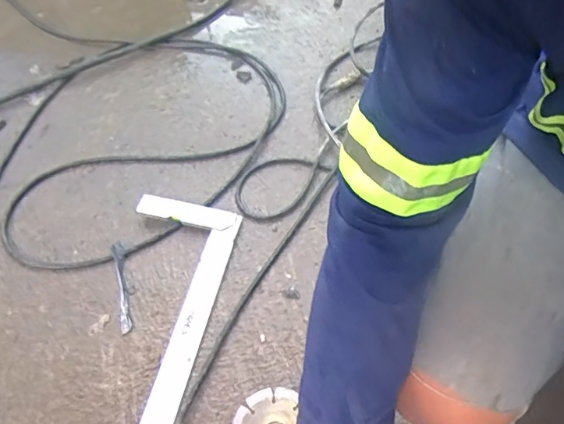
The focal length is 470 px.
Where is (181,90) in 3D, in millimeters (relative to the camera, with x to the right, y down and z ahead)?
(-207, -252, 970)

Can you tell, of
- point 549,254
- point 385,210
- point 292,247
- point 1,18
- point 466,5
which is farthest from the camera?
point 1,18

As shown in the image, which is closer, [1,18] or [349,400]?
[349,400]

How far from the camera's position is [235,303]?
68.7cm

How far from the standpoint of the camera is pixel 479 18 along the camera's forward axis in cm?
23.6

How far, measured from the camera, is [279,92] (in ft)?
3.108

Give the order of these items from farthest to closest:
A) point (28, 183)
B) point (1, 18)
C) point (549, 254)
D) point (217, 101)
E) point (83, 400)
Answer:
point (1, 18) > point (217, 101) > point (28, 183) > point (83, 400) > point (549, 254)

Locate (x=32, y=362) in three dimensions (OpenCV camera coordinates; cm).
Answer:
(-33.8, 20.4, 65.9)

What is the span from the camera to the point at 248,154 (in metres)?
0.854

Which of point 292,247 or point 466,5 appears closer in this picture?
point 466,5

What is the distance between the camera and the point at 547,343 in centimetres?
36.2

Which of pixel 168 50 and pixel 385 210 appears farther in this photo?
pixel 168 50

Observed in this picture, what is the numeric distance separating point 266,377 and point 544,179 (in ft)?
1.396

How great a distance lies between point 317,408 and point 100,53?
0.940 metres

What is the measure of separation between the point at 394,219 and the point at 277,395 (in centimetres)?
37.2

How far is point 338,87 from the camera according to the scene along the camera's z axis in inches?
36.96

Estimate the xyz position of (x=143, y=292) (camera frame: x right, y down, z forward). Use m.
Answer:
(-0.204, 0.119, 0.709)

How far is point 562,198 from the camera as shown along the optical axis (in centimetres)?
38.5

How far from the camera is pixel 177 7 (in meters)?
1.219

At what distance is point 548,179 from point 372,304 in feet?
0.642

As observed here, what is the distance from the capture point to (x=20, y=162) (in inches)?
34.46

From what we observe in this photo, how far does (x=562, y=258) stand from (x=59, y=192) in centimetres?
76.6

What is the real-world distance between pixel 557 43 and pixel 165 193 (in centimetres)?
67.3
